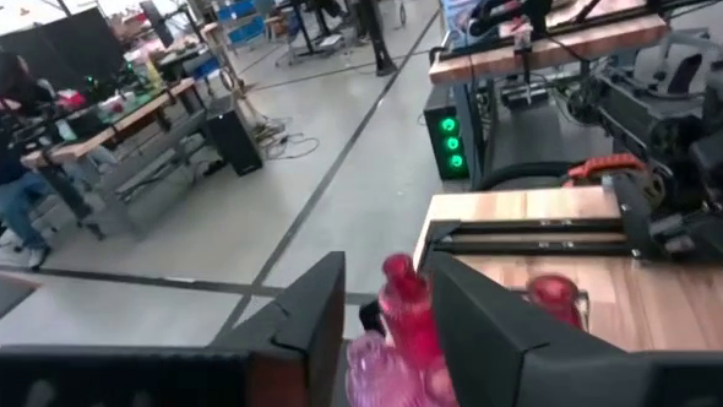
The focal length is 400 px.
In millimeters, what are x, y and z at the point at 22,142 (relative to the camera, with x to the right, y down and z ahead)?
(-2450, -438, 2806)

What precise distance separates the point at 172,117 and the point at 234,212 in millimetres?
1278

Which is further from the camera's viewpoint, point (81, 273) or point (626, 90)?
point (81, 273)

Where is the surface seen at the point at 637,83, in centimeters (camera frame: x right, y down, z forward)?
(41.2, -17.8, 59.0)

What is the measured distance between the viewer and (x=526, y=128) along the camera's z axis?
7.511 ft

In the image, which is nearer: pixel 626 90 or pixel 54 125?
pixel 626 90

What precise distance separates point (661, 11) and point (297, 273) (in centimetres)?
192.7

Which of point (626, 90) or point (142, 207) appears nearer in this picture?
point (626, 90)

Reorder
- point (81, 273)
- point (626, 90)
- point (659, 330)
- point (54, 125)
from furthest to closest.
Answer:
point (81, 273) → point (54, 125) → point (626, 90) → point (659, 330)

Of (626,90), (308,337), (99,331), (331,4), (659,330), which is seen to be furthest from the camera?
(331,4)

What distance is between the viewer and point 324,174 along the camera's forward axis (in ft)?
10.024

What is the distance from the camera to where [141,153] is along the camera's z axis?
3.113 m

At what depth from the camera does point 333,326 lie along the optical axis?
0.083m

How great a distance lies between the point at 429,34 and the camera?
16.827 ft

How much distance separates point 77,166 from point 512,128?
9.514 feet

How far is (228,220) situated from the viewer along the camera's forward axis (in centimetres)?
293.2

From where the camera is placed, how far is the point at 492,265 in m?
0.684

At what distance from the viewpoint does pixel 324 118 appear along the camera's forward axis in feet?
13.149

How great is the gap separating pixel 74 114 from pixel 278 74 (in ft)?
11.236

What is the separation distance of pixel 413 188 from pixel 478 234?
1.813 metres

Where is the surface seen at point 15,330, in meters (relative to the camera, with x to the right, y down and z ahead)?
(-2.294, 0.841, 2.579)

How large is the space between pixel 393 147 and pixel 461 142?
891 mm

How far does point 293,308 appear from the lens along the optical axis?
7.1 centimetres
